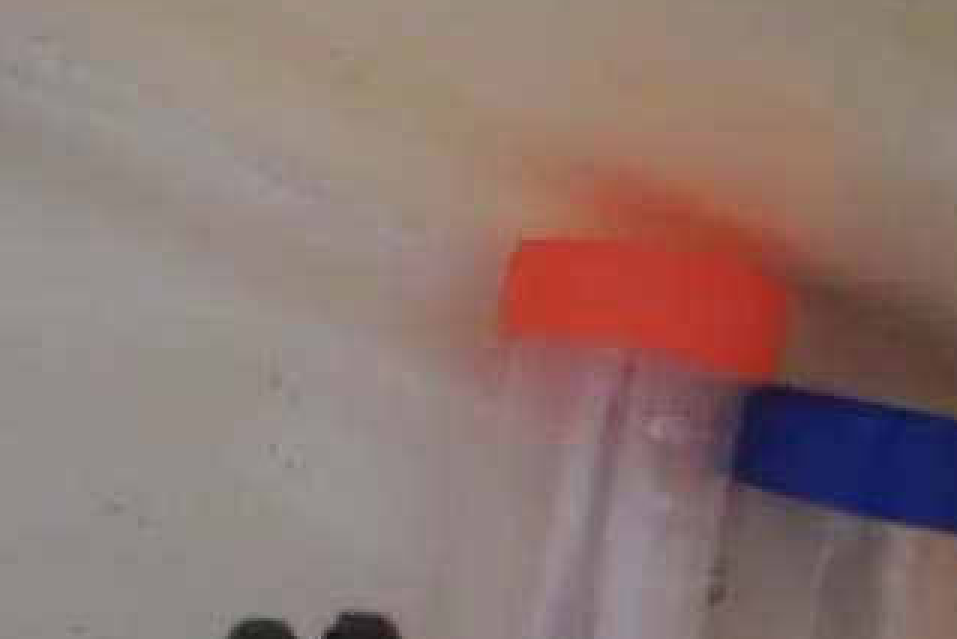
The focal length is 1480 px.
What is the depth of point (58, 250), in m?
0.188
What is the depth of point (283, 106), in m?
0.188
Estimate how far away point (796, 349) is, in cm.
19.3
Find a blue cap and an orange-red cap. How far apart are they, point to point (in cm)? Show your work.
Blue cap: pixel (883, 463), depth ≈ 17.5 cm
Orange-red cap: pixel (643, 301), depth ≈ 17.8 cm
Difference across the image ≈ 3.4 cm
Depth difference = 17.8 - 17.5 = 0.3 cm
Total distance = sqrt(difference across the image^2 + depth difference^2) = sqrt(3.4^2 + 0.3^2) = 3.4 cm
